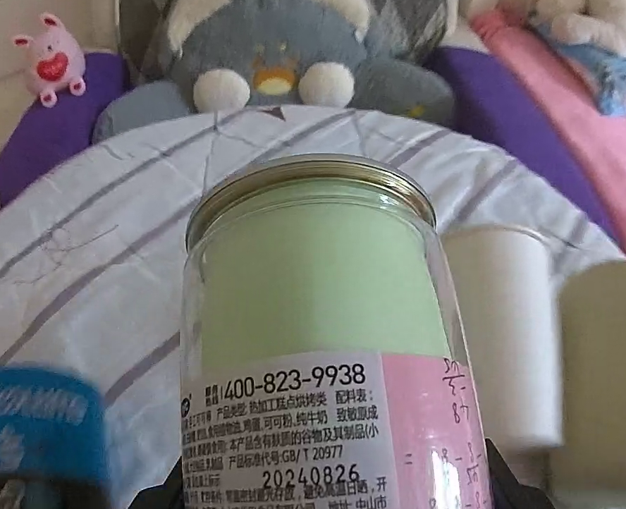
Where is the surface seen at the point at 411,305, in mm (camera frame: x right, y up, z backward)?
(18, -9, -79)

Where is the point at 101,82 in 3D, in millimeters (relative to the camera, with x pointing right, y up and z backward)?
(-384, 330, -686)

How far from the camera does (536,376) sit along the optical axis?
0.467 ft

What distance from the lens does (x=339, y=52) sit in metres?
0.709

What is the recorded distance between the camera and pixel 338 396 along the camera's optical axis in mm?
65

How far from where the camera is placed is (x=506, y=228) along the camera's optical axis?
0.547 ft

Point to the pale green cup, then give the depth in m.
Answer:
(615, 378), 0.138 m

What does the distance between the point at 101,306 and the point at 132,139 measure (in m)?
0.154

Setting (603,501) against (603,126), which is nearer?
(603,501)

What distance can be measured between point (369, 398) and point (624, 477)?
0.134m

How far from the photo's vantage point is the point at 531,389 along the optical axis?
13.9 centimetres

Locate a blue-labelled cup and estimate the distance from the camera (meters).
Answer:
[30,434], 0.120 meters

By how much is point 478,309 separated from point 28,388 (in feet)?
0.564

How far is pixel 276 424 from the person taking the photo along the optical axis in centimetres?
6.4

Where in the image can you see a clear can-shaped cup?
[326, 406]

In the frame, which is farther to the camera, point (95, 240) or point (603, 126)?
point (603, 126)

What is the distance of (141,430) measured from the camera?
17.7 cm

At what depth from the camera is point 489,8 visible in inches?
35.25

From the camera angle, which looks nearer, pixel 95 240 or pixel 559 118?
pixel 95 240

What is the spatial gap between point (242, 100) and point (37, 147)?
34.0 centimetres
